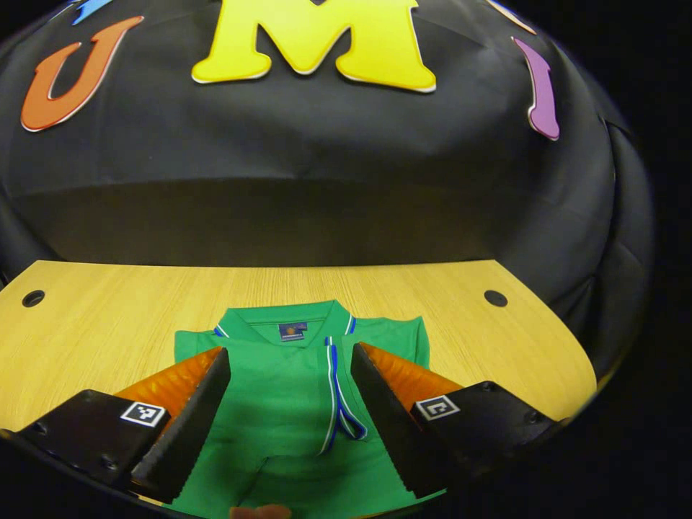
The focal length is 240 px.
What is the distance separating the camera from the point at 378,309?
1.080 ft

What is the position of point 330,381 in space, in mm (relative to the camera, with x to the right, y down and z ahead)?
(-10, 135, 195)

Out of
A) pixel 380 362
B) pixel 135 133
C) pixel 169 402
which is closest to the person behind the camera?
pixel 169 402

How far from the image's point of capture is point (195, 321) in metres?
0.238

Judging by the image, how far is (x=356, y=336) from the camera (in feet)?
0.863

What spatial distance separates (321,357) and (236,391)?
96 millimetres

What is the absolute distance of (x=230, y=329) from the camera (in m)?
0.232

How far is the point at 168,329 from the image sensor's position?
0.215 m

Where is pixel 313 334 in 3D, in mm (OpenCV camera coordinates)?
(-37, 102, 258)

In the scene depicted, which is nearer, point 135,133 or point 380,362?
point 380,362

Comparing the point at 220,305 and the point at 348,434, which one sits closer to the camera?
the point at 348,434

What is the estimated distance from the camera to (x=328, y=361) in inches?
8.56

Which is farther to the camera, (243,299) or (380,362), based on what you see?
(243,299)

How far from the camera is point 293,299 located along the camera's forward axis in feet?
1.023

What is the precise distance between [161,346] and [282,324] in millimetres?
160

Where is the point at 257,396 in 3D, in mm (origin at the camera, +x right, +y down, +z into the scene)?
(-74, 143, 163)

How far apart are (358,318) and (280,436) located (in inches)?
7.59

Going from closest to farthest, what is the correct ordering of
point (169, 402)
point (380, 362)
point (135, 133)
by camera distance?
point (169, 402), point (380, 362), point (135, 133)

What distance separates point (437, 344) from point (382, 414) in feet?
0.763

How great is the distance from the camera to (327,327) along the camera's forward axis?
268 millimetres

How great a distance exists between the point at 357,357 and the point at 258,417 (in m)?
0.118

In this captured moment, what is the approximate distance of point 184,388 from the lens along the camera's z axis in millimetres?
66

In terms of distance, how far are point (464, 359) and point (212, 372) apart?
297mm
